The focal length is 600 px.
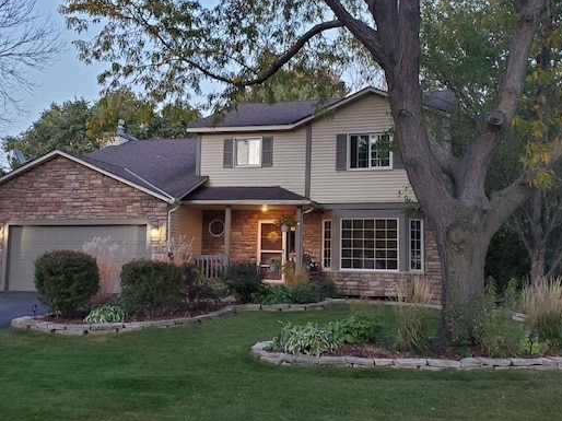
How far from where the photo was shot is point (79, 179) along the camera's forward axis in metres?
17.3

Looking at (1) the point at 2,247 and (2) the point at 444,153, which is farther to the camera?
(1) the point at 2,247

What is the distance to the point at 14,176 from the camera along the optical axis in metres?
17.6

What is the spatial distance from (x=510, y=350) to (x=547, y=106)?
4.45m

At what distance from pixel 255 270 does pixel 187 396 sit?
25.7ft

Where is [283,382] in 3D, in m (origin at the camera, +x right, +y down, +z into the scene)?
(0.03, 1.91, 6.74)

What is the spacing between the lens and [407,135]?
8.43 metres

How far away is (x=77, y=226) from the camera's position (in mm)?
17442

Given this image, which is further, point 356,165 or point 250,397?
point 356,165

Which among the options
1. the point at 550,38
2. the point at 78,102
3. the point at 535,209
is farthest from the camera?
the point at 78,102

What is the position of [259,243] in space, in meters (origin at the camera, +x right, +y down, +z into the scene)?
(-0.64, 0.98, 18.14)

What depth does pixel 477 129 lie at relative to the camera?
44.5ft

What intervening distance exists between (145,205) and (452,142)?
8.33 meters

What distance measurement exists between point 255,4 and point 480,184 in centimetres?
604

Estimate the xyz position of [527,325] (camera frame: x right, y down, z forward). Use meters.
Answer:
(3.45, 1.61, 8.49)

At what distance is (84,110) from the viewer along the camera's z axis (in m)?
33.5

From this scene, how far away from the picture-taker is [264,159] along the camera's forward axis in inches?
706

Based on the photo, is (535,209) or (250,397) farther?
(535,209)

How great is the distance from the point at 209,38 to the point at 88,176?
7.45m

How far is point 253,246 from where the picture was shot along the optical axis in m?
18.2

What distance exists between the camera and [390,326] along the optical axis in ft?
31.9

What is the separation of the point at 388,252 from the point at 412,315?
29.1 ft

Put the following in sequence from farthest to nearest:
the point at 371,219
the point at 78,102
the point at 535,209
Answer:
the point at 78,102, the point at 371,219, the point at 535,209
